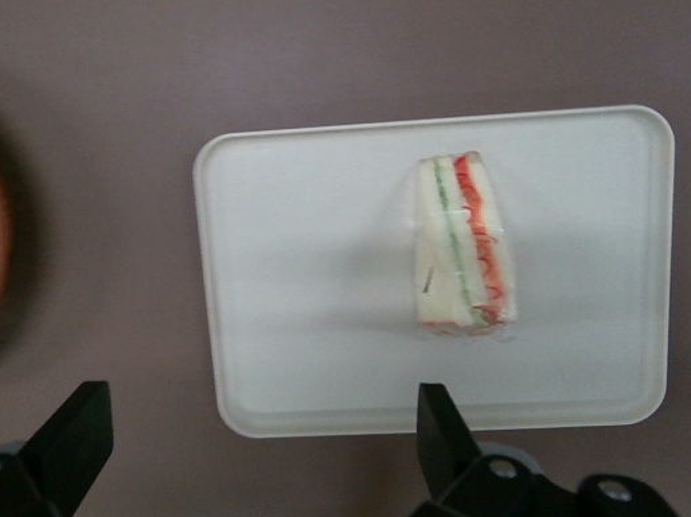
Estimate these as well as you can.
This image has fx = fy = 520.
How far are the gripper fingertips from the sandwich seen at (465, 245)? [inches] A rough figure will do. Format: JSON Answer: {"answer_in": 10}
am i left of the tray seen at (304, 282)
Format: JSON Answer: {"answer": true}
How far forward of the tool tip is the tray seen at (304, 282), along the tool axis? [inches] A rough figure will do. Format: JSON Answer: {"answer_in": 11}
